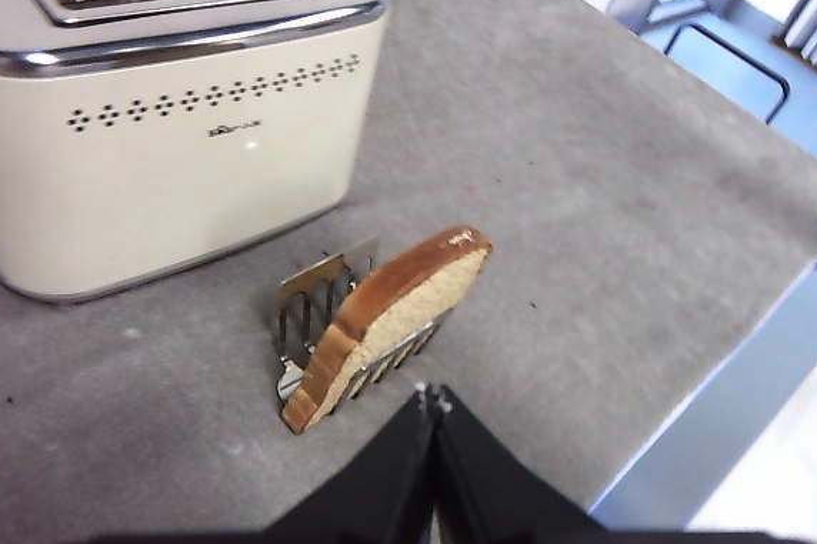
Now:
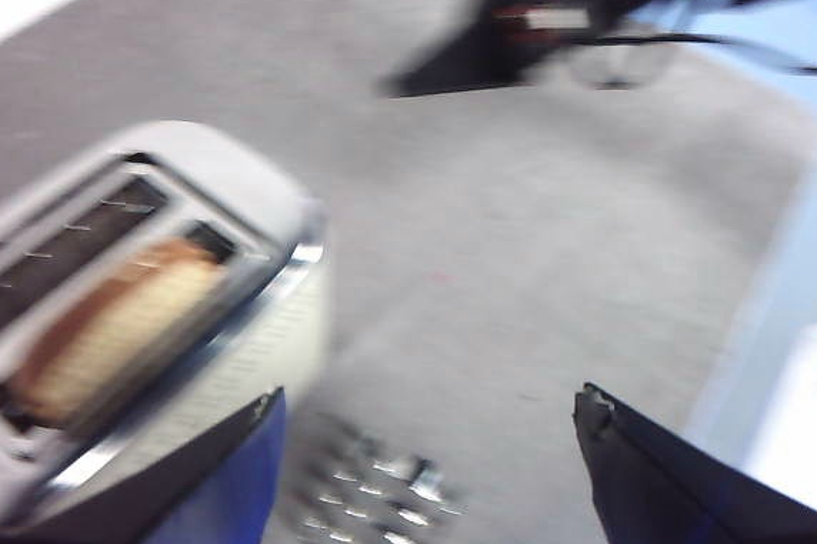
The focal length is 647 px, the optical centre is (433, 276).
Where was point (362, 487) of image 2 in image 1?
hidden
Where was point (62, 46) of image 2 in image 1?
out of view
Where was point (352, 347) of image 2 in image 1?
[368, 210]
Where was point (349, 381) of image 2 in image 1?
[357, 234]
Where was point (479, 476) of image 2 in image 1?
[466, 347]
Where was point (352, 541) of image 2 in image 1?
hidden
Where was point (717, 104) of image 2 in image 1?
[761, 149]
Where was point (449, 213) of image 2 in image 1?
[491, 146]
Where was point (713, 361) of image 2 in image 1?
[726, 333]
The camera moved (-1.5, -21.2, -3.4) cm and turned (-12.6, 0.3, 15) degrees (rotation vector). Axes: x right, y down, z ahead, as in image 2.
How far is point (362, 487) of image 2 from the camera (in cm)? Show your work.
Same point in image 1: hidden, so can't triangulate
Depth by eye ≈ 48.7 cm
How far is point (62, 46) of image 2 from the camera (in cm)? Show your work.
Same point in image 1: out of view, so can't triangulate
Depth by eye ≈ 67.6 cm
